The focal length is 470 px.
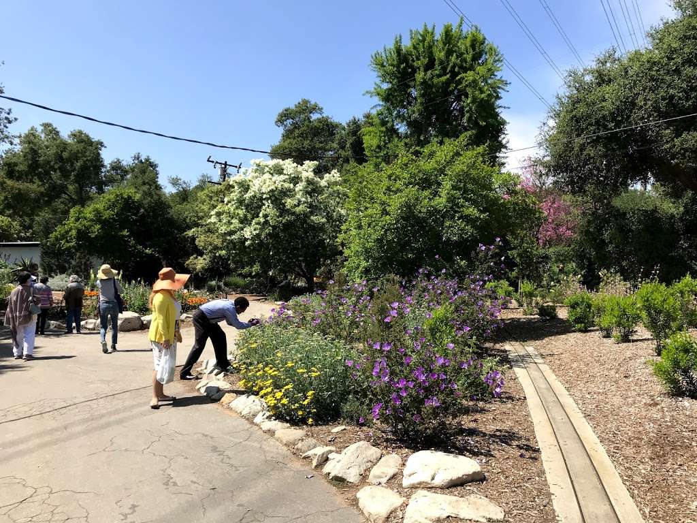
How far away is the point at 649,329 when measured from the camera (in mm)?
6887

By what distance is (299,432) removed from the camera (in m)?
4.66

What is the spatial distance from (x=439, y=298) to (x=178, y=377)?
4.27 meters

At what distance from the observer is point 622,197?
2033 centimetres

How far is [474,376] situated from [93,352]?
730 centimetres

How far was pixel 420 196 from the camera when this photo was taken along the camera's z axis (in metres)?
9.47

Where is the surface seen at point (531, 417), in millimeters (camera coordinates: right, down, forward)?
(1974, 1687, 5051)

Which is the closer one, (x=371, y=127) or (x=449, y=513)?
(x=449, y=513)

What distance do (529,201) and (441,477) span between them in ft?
28.3

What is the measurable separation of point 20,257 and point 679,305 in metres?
24.6

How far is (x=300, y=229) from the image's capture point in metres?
18.5

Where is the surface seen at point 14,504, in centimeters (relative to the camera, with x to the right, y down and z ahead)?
(-242, 177, 339)

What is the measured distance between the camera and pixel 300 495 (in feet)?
11.9

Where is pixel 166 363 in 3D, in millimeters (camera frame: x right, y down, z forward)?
(-2146, 1199, 5512)

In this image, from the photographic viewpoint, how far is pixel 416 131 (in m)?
23.8

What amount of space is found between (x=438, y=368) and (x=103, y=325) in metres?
7.29

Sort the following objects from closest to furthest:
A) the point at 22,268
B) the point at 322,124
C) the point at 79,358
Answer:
the point at 79,358 → the point at 22,268 → the point at 322,124

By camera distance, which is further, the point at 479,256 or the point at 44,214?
the point at 44,214

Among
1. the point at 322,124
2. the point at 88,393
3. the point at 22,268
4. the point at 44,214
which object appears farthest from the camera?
the point at 322,124

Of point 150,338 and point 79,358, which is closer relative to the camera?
point 150,338

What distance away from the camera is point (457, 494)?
11.1 ft

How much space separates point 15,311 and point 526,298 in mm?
12217

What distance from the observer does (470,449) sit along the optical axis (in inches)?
164
